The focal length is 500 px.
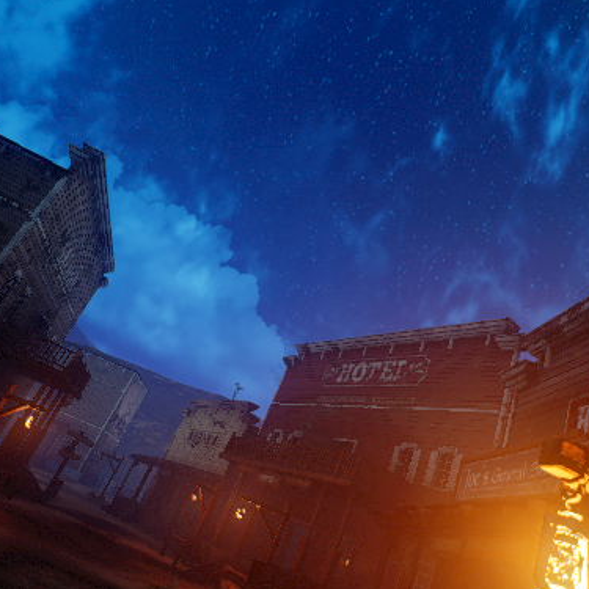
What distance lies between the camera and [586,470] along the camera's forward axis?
2.22 m

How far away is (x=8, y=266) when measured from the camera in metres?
19.3

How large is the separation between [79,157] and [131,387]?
1419 inches

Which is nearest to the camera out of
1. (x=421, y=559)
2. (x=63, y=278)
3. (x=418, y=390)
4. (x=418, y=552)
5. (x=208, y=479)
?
(x=418, y=552)

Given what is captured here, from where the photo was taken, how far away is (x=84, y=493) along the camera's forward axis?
127 feet

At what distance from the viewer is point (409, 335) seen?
78.7 feet

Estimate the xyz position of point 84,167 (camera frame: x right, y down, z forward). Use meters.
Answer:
(-8.25, -5.01, 20.65)

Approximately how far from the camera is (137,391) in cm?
5515

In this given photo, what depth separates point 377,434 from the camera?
22.3m

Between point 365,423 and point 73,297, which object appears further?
point 73,297

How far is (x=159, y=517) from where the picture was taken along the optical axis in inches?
1149

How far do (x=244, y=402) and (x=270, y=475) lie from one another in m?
11.9

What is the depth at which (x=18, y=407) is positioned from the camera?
16072mm

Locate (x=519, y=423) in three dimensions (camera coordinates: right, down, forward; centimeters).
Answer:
(555, 319, 1195)

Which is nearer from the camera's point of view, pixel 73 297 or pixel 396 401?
pixel 396 401

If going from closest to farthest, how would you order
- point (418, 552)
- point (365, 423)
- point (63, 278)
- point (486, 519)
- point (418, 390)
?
point (486, 519), point (418, 552), point (418, 390), point (365, 423), point (63, 278)

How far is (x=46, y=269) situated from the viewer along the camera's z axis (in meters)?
23.0

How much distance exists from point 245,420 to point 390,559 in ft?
49.5

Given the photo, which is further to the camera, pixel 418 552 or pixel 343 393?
pixel 343 393

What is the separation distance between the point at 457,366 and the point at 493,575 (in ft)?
37.9

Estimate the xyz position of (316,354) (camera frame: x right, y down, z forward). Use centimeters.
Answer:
(143, 365, 3016)

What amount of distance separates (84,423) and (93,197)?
1271 inches

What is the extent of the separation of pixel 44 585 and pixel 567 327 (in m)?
11.9
